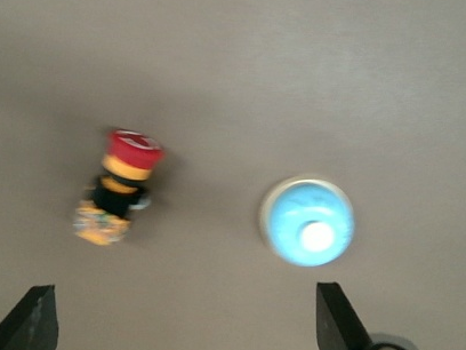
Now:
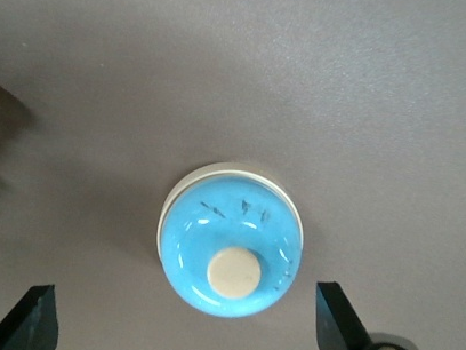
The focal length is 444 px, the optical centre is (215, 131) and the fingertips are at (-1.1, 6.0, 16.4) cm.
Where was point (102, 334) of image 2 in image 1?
[231, 289]
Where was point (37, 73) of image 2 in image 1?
[185, 136]
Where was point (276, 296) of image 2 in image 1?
[341, 251]
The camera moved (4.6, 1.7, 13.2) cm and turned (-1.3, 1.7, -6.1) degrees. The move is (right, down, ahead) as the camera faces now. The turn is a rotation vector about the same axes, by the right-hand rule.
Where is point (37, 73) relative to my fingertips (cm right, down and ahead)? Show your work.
In image 1: (185, 136)
Lens distortion: small
Without the rotation = (185, 136) rotated by (1.3, -1.7, 6.1) degrees = (172, 122)
Disparity in x = 172 - 37 = 135 px
Pixels from centre = 172 - 215 = -43 px
Depth = (focal length * move right - pixels from centre * move ahead) / disparity = (444 * 4.6 - (-43) * 13.2) / 135 = (2042.4 - (-567.6)) / 135 = 2610 / 135 = 19.3 cm
Right of the camera = (x - centre x) * depth / focal length = (37 - 215) * 19.3 / 444 = -7.7 cm
Down from the camera = (y - centre y) * depth / focal length = (73 - 131) * 19.3 / 444 = -2.5 cm
From the fingertips = (right, down, depth) - fingertips = (-7.7, -2.5, 19.3) - (-1.1, 6.0, 16.4) = (-6.6, -8.5, 2.9) cm
Between the fingers? no
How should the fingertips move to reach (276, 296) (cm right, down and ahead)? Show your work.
In image 1: (341, 251)
Lens distortion: small
Without the rotation = (341, 251) rotated by (1.3, -1.7, 6.1) degrees = (313, 251)
Disparity in y = 251 - 296 = -45 px
Pixels from centre = 251 - 131 = 120 px
Depth = (focal length * move down - pixels from centre * move ahead) / disparity = (444 * 1.7 - 120 * 13.2) / (-45) = (754.8 - 1584) / (-45) = -829.2 / (-45) = 18.4 cm
Right of the camera = (x - centre x) * depth / focal length = (276 - 215) * 18.4 / 444 = 2.5 cm
Down from the camera = (y - centre y) * depth / focal length = (296 - 131) * 18.4 / 444 = 6.8 cm
From the fingertips = (right, down, depth) - fingertips = (2.5, 6.8, 18.4) - (-1.1, 6.0, 16.4) = (3.6, 0.8, 2.0) cm
Between the fingers? no
